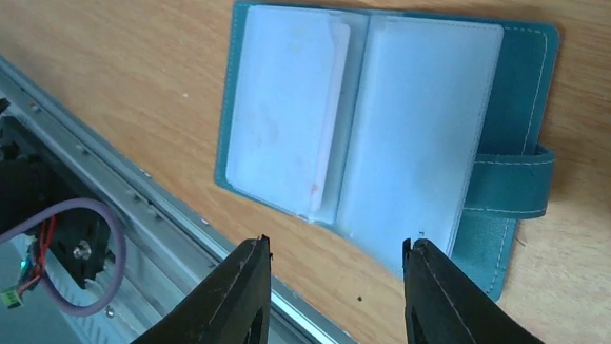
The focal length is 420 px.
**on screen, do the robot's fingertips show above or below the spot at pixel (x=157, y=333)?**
Above.

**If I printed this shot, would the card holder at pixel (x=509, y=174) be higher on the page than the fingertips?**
Yes.

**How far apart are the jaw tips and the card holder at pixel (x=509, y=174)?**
Around 72 millimetres.

